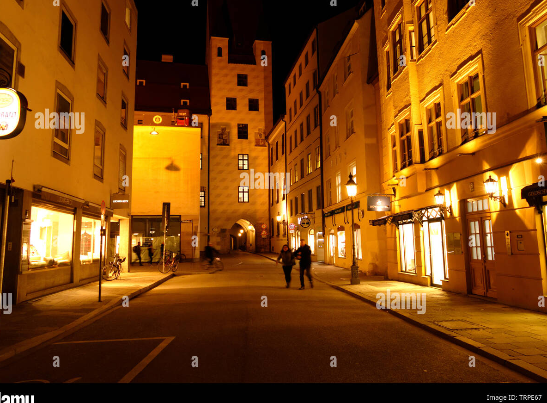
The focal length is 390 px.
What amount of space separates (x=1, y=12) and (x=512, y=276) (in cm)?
1464

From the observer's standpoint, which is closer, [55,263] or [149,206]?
[55,263]

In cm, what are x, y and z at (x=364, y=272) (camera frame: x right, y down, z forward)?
(489, 381, 2132)

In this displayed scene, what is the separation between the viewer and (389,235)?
1796cm

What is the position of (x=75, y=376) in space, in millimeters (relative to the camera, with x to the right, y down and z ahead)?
(-2639, 2322, 5167)

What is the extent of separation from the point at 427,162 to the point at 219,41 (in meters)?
42.2

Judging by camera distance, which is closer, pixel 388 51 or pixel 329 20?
pixel 388 51

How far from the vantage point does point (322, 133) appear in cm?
2981

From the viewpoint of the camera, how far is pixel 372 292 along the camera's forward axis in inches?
539

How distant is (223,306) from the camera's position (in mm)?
10921

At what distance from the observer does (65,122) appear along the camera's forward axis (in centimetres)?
1424

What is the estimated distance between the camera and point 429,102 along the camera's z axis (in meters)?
14.6

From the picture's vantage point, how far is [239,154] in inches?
1900

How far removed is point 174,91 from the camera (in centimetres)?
4294

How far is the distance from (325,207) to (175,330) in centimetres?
2222

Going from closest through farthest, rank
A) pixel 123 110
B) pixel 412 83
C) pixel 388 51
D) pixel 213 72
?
pixel 412 83 < pixel 388 51 < pixel 123 110 < pixel 213 72

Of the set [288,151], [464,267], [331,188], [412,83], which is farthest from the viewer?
[288,151]

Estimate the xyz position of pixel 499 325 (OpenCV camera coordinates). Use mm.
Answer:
(4559, 2488, 8036)

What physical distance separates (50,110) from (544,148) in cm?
1415

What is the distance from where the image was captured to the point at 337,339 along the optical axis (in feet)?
23.7

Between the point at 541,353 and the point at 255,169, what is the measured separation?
146 ft

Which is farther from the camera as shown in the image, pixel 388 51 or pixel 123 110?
pixel 123 110
